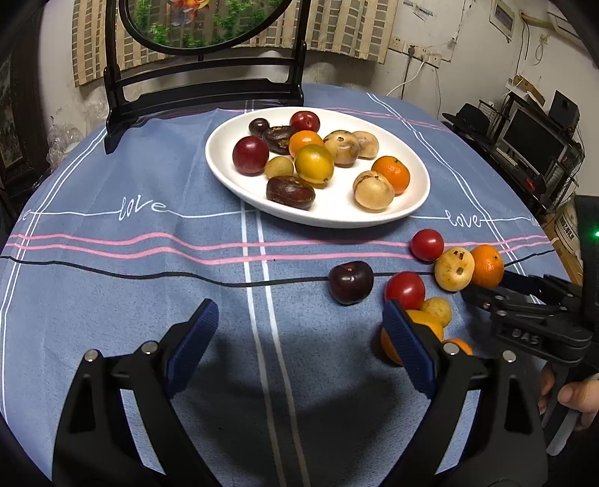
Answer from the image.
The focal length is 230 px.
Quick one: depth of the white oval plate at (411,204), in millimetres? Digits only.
192
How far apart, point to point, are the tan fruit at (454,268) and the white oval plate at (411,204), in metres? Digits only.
0.071
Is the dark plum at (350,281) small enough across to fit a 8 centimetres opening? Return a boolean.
true
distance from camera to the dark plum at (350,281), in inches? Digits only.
5.7
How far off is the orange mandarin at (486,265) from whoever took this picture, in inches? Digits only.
6.1
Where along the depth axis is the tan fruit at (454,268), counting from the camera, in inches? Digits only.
6.1
